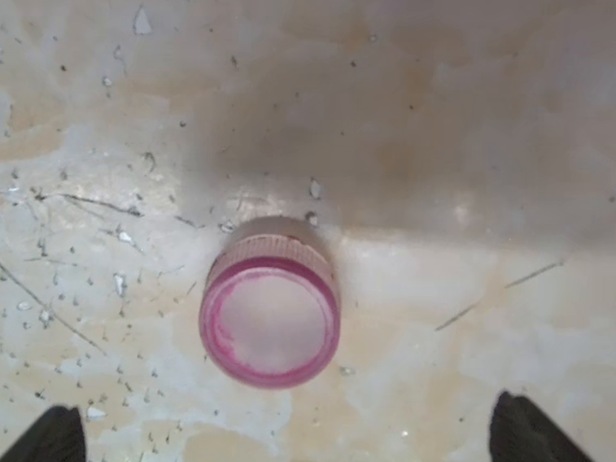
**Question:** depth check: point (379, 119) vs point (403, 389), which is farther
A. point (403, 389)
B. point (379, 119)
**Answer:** A

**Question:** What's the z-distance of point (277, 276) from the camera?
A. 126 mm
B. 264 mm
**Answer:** A

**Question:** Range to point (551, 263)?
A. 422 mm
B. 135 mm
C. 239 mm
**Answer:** B

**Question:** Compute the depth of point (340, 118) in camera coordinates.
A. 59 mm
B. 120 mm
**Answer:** B

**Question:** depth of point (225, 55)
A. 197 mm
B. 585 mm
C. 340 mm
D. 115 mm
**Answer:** D

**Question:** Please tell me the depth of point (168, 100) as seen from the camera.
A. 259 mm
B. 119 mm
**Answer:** B

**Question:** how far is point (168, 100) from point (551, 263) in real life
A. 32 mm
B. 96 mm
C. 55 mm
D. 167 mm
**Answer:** B

